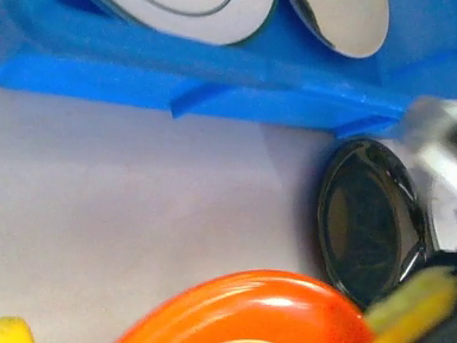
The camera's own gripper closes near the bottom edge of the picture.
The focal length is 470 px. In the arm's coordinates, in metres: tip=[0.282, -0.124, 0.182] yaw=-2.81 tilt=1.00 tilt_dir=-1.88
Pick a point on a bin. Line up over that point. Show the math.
Bin: pixel (237, 87)
Where the gripper would land: (136, 331)
Offset right in the image ~ 0.060 m
Offset up in the image ~ 0.106 m
Image right, in the arm's axes = (cos(yaw), sin(yaw)) = (cos(-2.81), sin(-2.81)) = (-0.946, -0.326)
Image up, in the arm's axes = (-sin(yaw), cos(yaw)) = (0.326, -0.946)
Move = offset right * image right + offset up * image up = 0.060 * (-0.946, -0.326) + 0.106 * (0.326, -0.946) = (-0.022, -0.120) m
New position = tip + move = (0.282, -0.124) + (-0.022, -0.120) = (0.260, -0.244) m
Length of the move = sqrt((-0.022)**2 + (-0.120)**2) = 0.122 m
Lined up before moving (within 0.02 m)? 0.122 >= 0.02, so no
